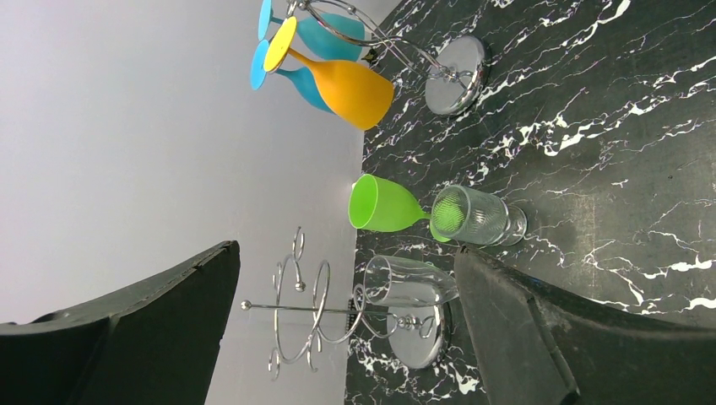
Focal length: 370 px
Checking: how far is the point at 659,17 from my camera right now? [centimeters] 39.2 cm.
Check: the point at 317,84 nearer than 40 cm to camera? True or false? False.
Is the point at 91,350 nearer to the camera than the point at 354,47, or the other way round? The point at 91,350.
